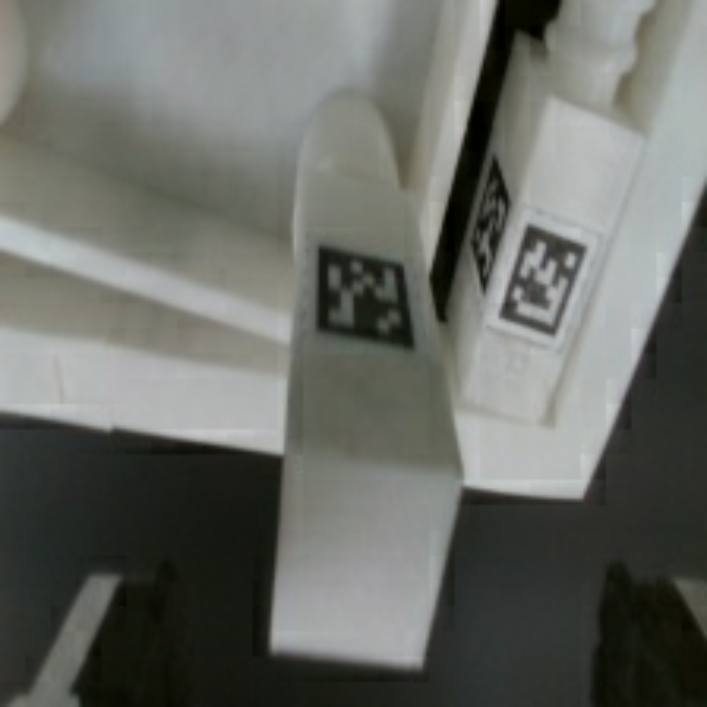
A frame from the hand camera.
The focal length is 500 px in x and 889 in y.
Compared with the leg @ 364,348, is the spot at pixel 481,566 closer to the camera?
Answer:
no
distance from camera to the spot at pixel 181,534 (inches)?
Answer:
about 9.1 inches
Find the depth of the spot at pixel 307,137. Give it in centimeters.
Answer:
about 15.7 centimeters
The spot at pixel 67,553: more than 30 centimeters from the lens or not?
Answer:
no
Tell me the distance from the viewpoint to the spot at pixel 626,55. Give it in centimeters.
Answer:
about 13.4 centimeters
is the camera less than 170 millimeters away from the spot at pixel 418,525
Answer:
yes
